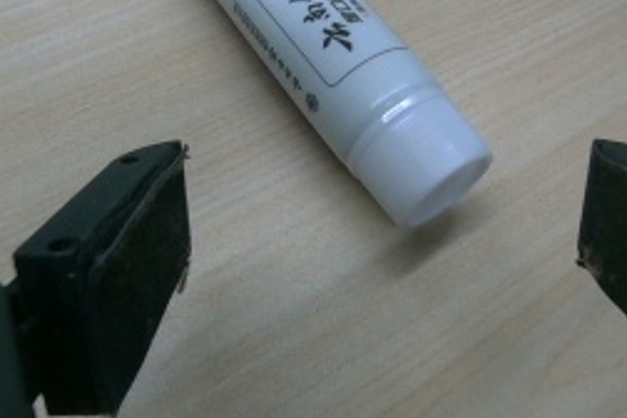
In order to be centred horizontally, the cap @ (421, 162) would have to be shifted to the left.
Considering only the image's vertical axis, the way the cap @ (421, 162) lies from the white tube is down.
